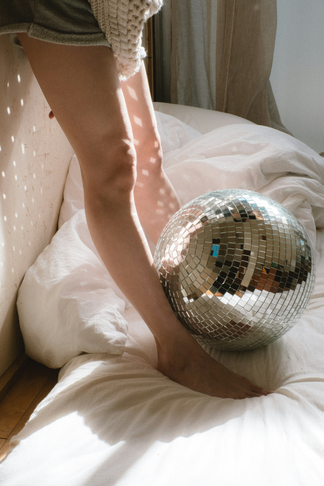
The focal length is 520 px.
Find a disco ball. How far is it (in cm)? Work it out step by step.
Pixel: (236, 269)
Endpoints: (194, 199), (277, 338)
Apparent size = √((277 − 194)² + (338 − 199)²) = 162 px
True size ≈ 30.0 cm
Distance from the camera = focal length × true size ÷ apparent size = 520 × 30.0 ÷ 162 = 96.3 cm
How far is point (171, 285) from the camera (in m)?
1.00
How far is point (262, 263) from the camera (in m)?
0.94
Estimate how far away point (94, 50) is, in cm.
91.1
